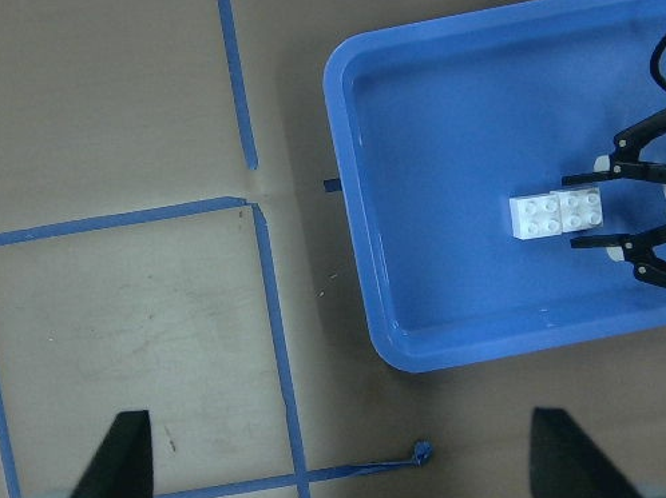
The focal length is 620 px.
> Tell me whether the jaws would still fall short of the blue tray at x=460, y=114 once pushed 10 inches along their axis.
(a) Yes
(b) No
(a)
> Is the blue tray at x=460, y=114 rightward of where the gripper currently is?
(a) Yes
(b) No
(a)
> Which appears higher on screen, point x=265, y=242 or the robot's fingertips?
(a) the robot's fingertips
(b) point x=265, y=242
(b)
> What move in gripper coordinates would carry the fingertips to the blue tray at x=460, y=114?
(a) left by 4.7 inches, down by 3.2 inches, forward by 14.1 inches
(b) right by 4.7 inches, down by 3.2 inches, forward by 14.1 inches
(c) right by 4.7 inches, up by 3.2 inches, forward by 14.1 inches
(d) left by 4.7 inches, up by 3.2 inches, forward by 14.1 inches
(c)
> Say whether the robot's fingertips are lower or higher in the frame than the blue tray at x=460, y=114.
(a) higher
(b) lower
(b)
